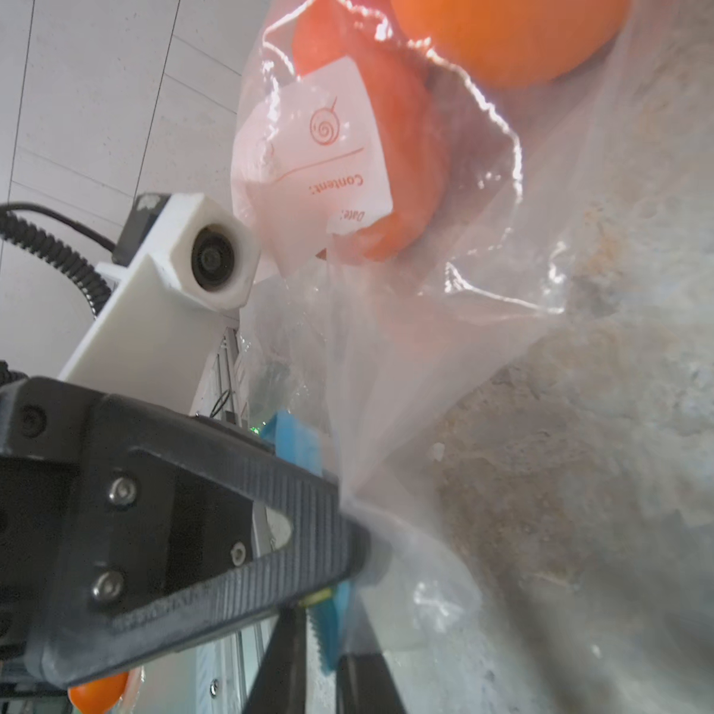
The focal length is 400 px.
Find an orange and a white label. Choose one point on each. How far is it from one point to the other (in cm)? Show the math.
Orange: at (513, 43), depth ≈ 11.2 cm
White label: at (311, 172), depth ≈ 14.4 cm
Difference in the image plane ≈ 6.1 cm
Depth difference = 14.4 - 11.2 = 3.2 cm
Straight-line distance = √(difference in the image plane² + depth difference²) = √(6.1² + 3.2²) = 6.9 cm
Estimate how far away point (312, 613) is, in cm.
9.1
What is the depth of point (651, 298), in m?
0.09
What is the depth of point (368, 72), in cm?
13.0
